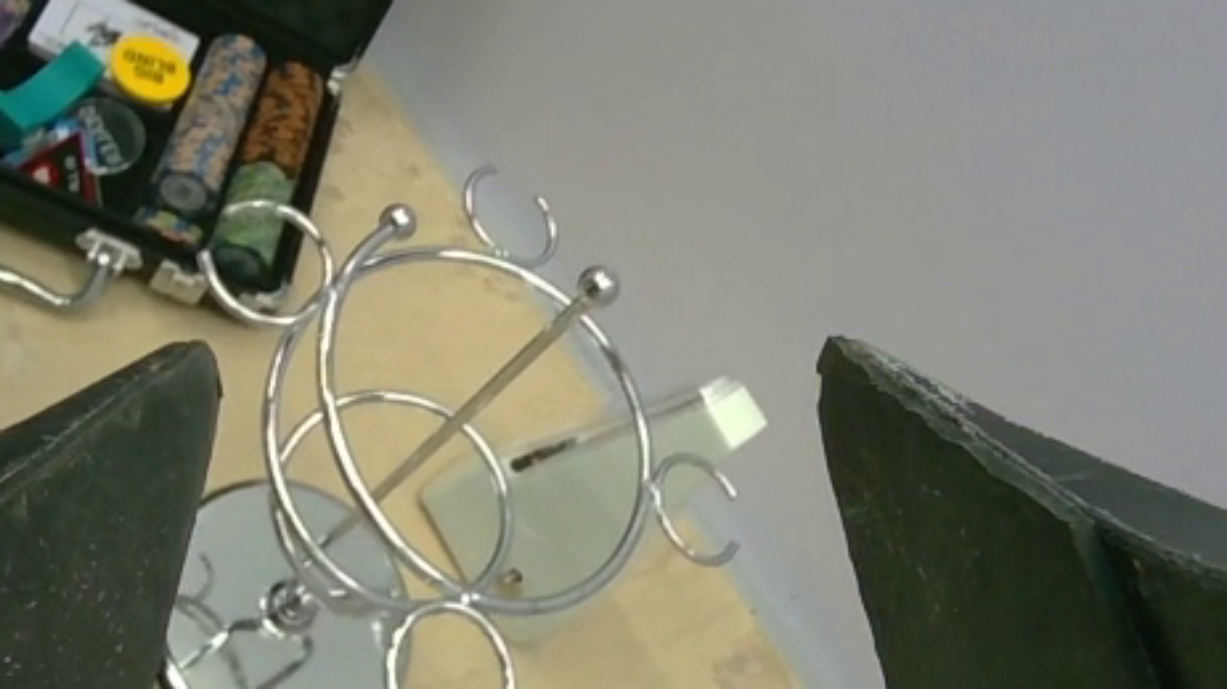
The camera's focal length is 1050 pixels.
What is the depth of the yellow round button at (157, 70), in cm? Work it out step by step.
Physical size: about 4.9 cm
Edges: (109, 70), (189, 70)
Apparent size = 189 - 109 = 80 px
Distance from the camera = focal length * physical size / apparent size = 1050 * 4.9 / 80 = 64.3 cm
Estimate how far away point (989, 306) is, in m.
0.620
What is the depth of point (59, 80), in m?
0.609
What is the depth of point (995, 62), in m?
0.589
